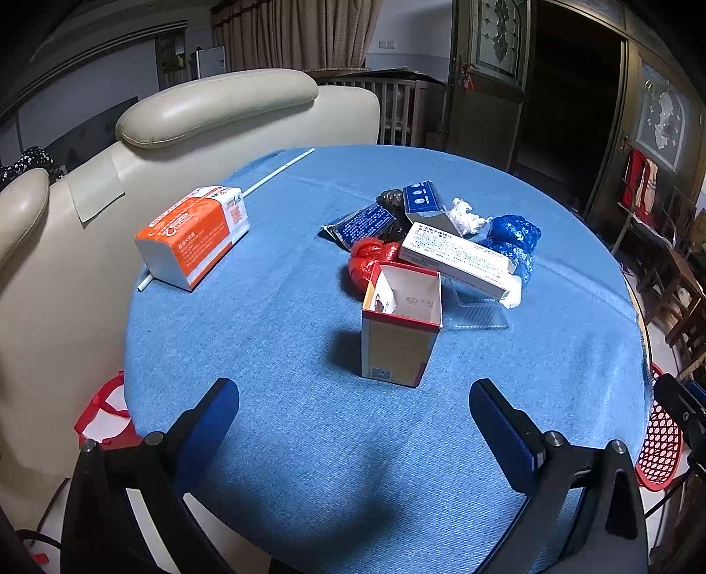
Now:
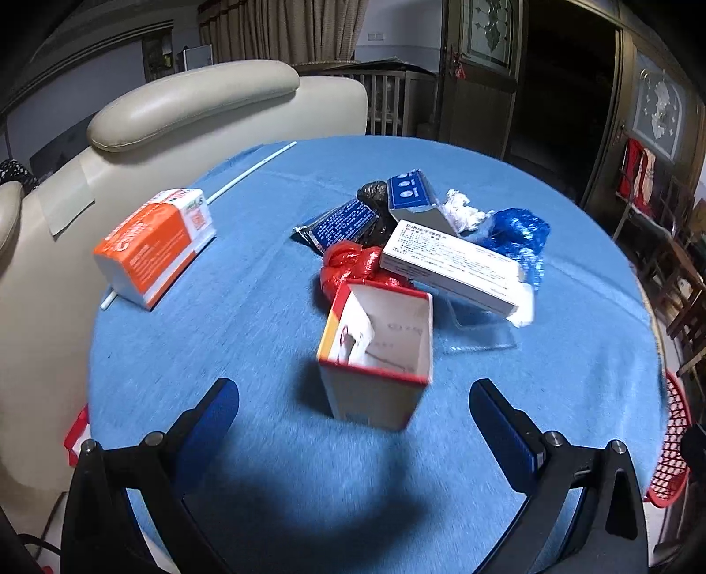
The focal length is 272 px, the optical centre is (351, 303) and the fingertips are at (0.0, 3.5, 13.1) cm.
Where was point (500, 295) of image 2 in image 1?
[493, 281]
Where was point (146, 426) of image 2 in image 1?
[189, 390]
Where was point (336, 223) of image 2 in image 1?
[359, 223]
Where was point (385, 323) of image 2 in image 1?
[405, 297]
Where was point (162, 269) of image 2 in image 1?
[204, 255]
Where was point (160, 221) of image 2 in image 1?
[204, 213]
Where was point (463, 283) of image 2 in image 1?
[464, 271]
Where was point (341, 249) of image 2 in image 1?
[367, 243]
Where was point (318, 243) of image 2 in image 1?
[343, 240]
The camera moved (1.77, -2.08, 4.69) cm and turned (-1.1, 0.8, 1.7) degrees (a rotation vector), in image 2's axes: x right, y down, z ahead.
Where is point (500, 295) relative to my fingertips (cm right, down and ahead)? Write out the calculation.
Match in image 1: (493, 281)
Lens distortion: too large to triangulate
Depth ≈ 16.5 cm
Right of the camera ≈ 10.1 cm
Down from the camera ≈ -0.6 cm
Offset = (right, down, depth) - fingertips = (10.1, -0.6, 16.5) - (0.0, 3.5, 13.1) = (10.1, -4.1, 3.4) cm
Between the fingers? no
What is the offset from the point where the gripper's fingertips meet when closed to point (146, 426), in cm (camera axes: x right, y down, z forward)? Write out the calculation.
Match in image 1: (189, 390)
Lens distortion: too large to triangulate
Depth ≈ 14.7 cm
Right of the camera ≈ -15.7 cm
Down from the camera ≈ 9.3 cm
Offset = (right, down, depth) - fingertips = (-15.7, 9.3, 14.7) - (0.0, 3.5, 13.1) = (-15.7, 5.8, 1.6) cm
Between the fingers? no
